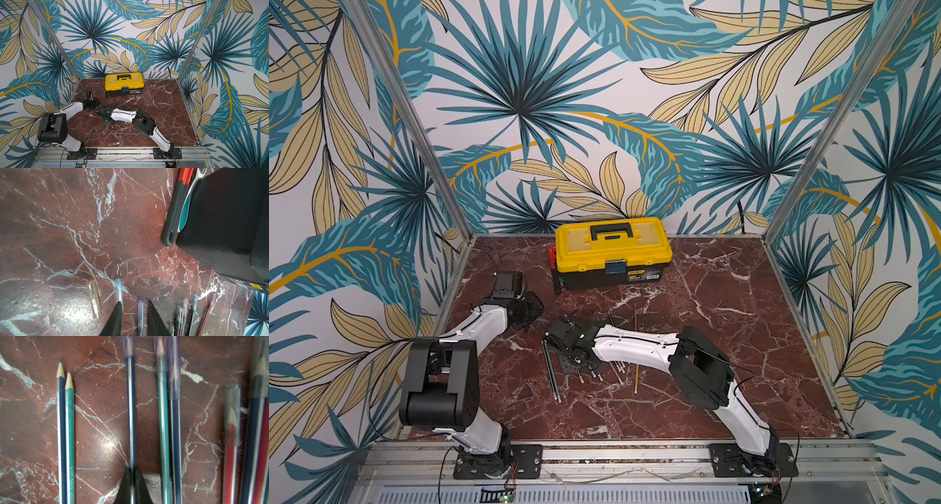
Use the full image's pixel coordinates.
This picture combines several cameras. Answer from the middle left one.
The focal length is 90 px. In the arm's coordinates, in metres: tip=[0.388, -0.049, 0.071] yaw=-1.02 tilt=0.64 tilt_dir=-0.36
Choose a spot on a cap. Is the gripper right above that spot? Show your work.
Cap: pixel (140, 306)
Where the gripper would land: (118, 286)
Error right in the picture: about 0.042 m
Error up in the picture: about -0.043 m
Picture right, in the arm's axes = (cos(yaw), sin(yaw)) = (cos(-1.02), sin(-1.02)) = (0.523, -0.852)
Picture up, in the arm's axes = (-sin(yaw), cos(yaw)) = (0.852, 0.523)
Move = error right * picture right + error up * picture up = 0.042 * (0.523, -0.852) + (-0.043) * (0.852, 0.523) = (-0.015, -0.058) m
New position = tip + move = (0.388, -0.049) + (-0.015, -0.058) = (0.373, -0.107) m
Length of the move = sqrt((-0.015)^2 + (-0.058)^2) = 0.060 m
Lined up (within 0.02 m)? 0.060 >= 0.02, so no
